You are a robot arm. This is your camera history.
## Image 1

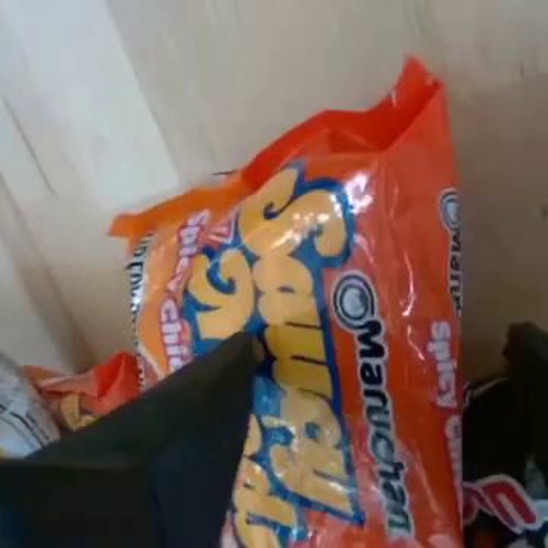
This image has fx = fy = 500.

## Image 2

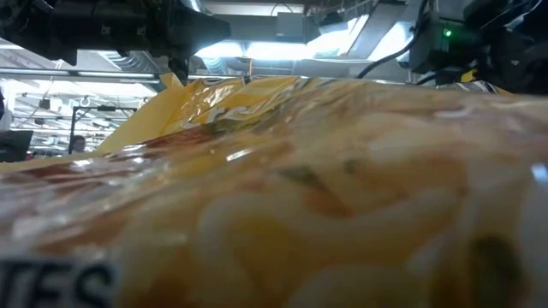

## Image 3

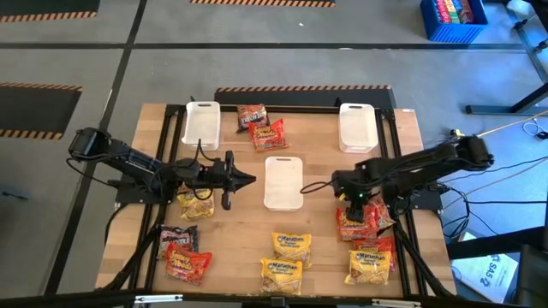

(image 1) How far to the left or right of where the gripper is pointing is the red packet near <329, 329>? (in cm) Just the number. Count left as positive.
1.0
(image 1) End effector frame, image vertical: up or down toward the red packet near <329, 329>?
up
